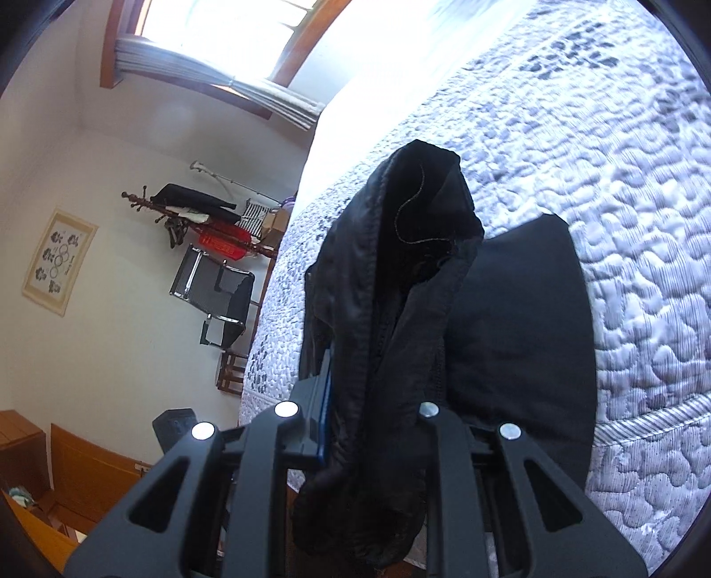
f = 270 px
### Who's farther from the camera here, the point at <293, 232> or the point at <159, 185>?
point at <159, 185>

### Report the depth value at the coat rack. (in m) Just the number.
1.90

